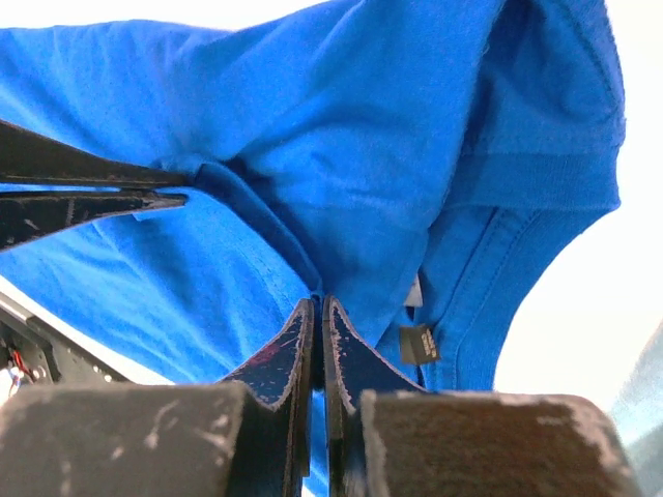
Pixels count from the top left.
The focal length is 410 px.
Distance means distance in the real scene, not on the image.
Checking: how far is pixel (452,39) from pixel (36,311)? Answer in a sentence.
The direct distance between pixel (452,39) and pixel (36,311) works out to 46.8cm.
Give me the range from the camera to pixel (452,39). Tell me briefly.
The scene depth at pixel (452,39) is 9.9cm.
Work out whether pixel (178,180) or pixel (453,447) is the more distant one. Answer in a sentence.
Of pixel (178,180) and pixel (453,447), the one farther from the camera is pixel (178,180).
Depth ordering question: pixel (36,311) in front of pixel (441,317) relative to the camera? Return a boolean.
False
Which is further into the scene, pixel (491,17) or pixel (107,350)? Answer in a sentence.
In this photo, of pixel (491,17) and pixel (107,350), the more distant one is pixel (107,350).
